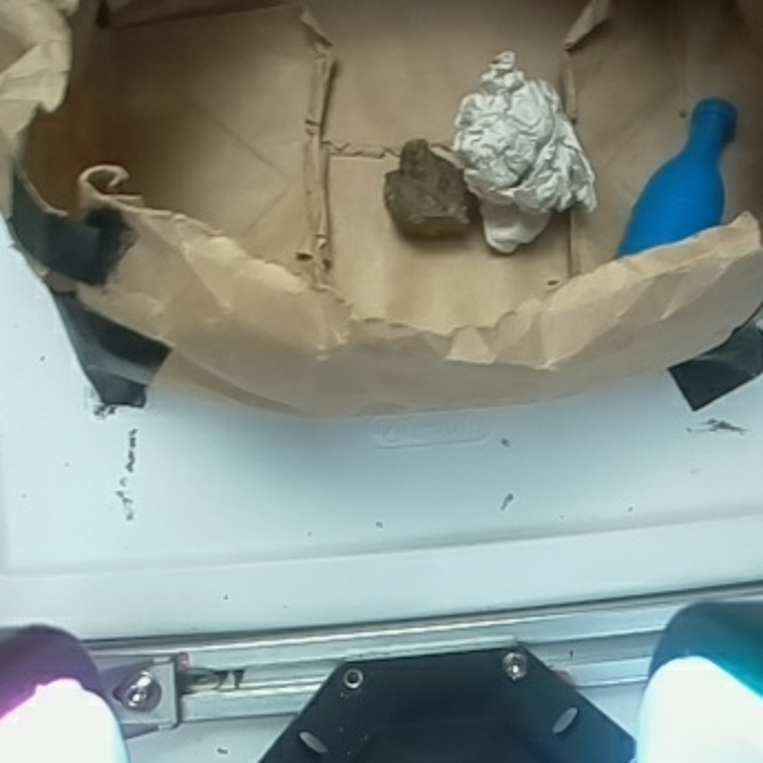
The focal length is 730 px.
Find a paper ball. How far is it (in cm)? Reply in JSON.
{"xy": [523, 153], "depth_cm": 25.4}
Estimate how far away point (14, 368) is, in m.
0.300
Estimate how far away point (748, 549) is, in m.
0.285
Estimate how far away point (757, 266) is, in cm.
17.0
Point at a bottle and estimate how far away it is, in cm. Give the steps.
Pixel: (684, 184)
Edge pixels: (659, 171), (725, 203)
Apparent span = sqrt((725 - 659)**2 + (203 - 171)**2) = 73 px
True span ~ 2.8 cm
Depth = focal length * true span / apparent span = 730 * 2.8 / 73 = 28.0 cm
